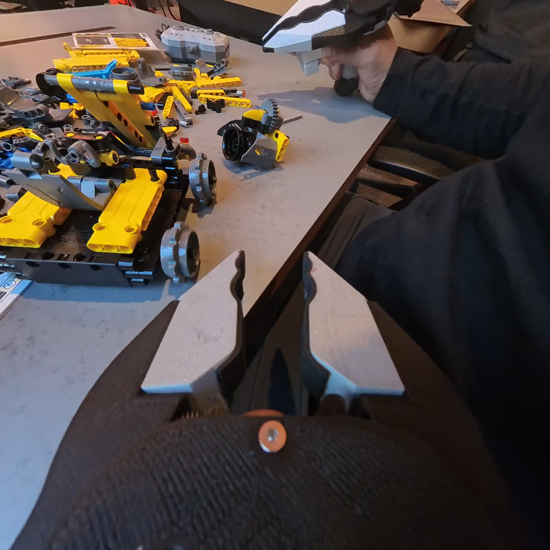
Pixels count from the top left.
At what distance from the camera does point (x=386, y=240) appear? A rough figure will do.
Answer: 19 centimeters
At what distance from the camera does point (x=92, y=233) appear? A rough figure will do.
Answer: 14 centimeters
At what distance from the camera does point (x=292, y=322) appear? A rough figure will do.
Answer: 17 centimeters
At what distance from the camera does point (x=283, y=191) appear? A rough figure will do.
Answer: 23 centimeters
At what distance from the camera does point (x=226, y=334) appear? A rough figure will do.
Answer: 8 centimeters
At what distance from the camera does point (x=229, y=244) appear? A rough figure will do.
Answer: 19 centimeters
